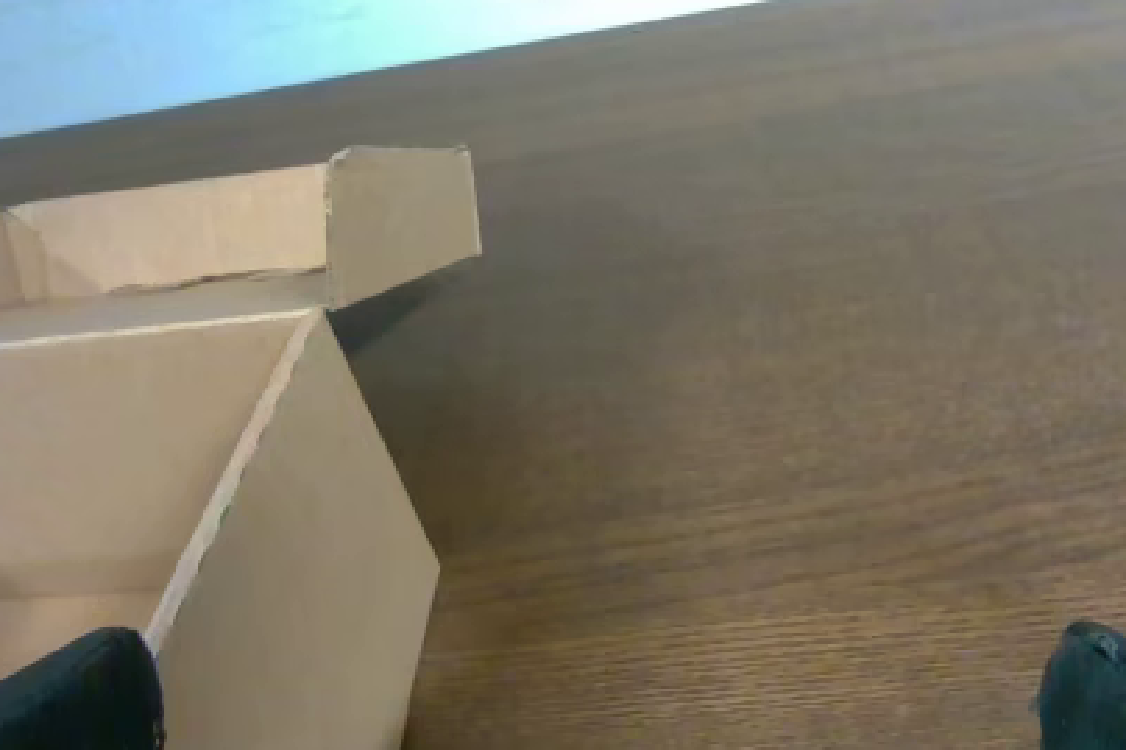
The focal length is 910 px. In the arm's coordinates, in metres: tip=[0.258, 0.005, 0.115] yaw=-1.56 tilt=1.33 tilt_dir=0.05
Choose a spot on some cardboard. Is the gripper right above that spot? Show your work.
Cardboard: pixel (57, 464)
Spot straight below the gripper: below the image
Error right in the image ≈ -0.168 m
Error up in the image ≈ 0.120 m
Image right, in the arm's axes = (cos(yaw), sin(yaw)) = (cos(-1.56), sin(-1.56)) = (0.011, -1.000)
Image up, in the arm's axes = (-sin(yaw), cos(yaw)) = (1.000, 0.011)
Move = error right × image right + error up × image up = -0.168 × (0.011, -1.000) + 0.120 × (1.000, 0.011) = (0.118, 0.169) m
Target = tip + move = (0.258, 0.005) + (0.118, 0.169) = (0.376, 0.174) m
Distance to move = √(0.118² + 0.169²) = 0.206 m
Lined up (within 0.02 m)? 0.206 ≥ 0.02, so no
